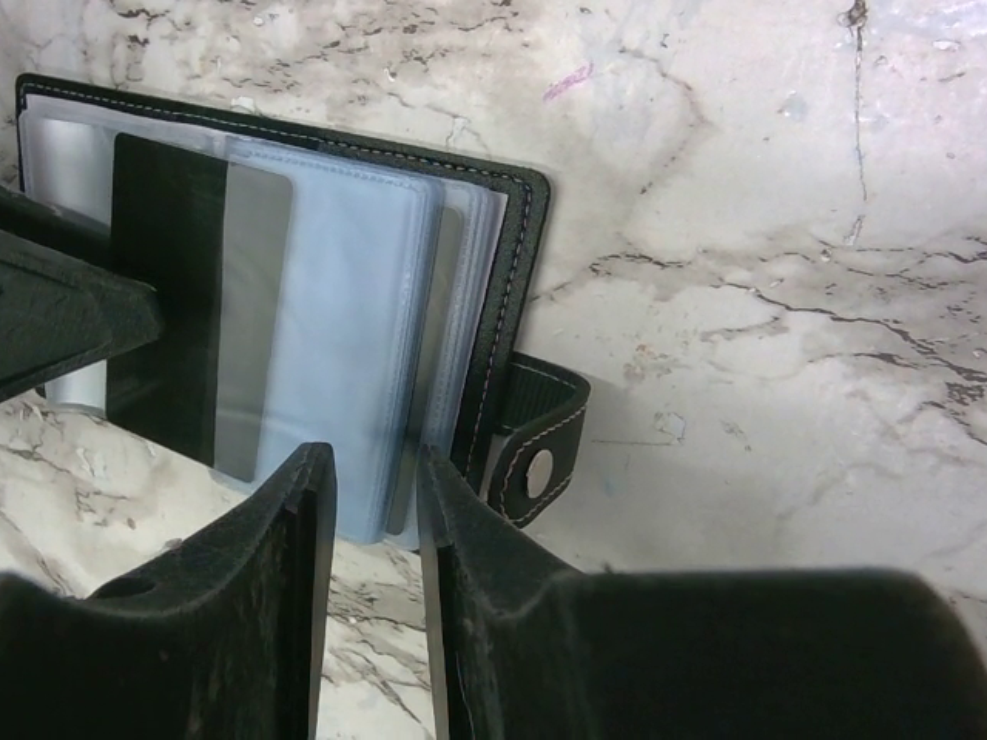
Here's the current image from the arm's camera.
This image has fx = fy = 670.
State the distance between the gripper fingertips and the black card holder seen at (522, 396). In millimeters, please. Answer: 37 mm
